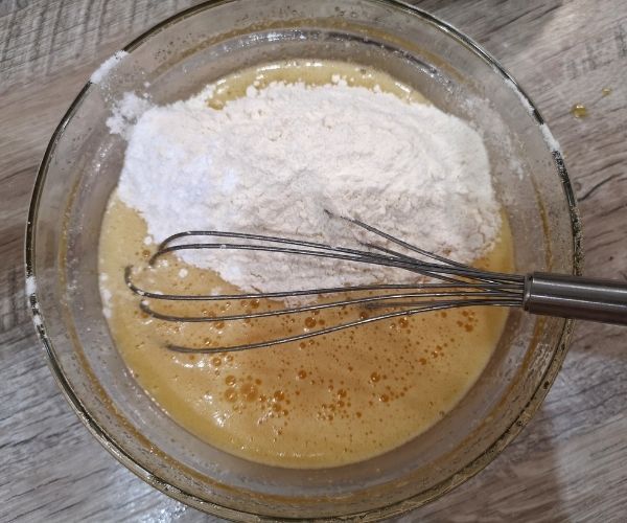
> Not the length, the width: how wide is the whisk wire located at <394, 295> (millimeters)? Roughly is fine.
Close to 45 mm.
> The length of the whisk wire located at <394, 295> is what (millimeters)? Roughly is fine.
159 mm or so.
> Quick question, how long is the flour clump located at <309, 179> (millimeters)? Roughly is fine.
It's about 157 mm long.
